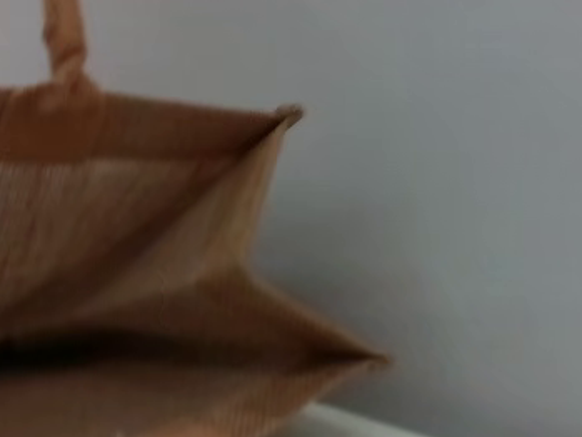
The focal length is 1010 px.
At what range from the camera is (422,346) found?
1.509ft

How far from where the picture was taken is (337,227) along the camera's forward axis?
479 mm

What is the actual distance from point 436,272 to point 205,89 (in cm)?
15.3

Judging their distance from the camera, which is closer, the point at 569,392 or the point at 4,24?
the point at 569,392

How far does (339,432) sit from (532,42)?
17.7cm

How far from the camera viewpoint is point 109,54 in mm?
554

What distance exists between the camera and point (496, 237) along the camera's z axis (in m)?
0.417

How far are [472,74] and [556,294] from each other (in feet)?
0.309

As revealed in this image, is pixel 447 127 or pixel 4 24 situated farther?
pixel 4 24

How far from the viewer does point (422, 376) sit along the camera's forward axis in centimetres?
46.4

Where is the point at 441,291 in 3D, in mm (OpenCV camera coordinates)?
(66, 32, 445)

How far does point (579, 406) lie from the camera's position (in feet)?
1.334

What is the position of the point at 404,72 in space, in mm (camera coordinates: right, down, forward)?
(48, -62, 431)

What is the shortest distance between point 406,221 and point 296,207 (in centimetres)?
6.6

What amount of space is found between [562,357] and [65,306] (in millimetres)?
213

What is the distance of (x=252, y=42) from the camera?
483mm

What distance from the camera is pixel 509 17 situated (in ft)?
1.270

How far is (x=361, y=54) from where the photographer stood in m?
0.445

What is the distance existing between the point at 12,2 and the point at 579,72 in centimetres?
35.0

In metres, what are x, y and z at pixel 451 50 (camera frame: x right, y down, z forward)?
(0.065, -0.068, 0.411)
